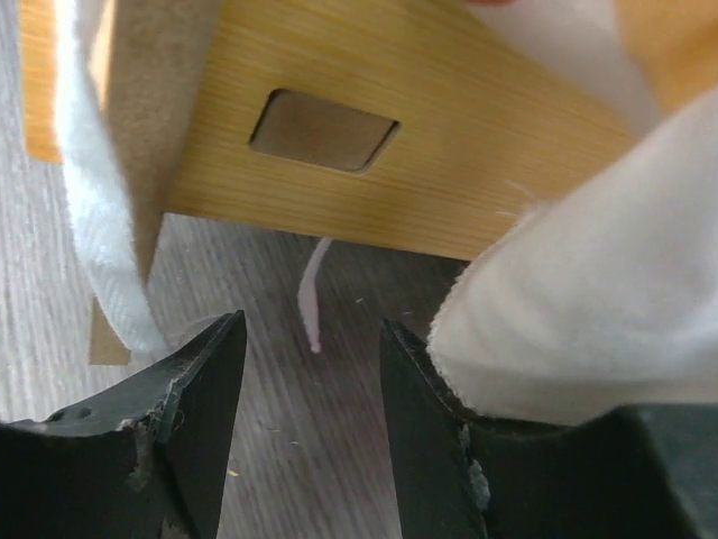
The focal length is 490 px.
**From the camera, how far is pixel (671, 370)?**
about 0.071 meters

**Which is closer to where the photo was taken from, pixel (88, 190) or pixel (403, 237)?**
pixel (88, 190)

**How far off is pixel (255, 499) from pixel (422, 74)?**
about 0.148 meters

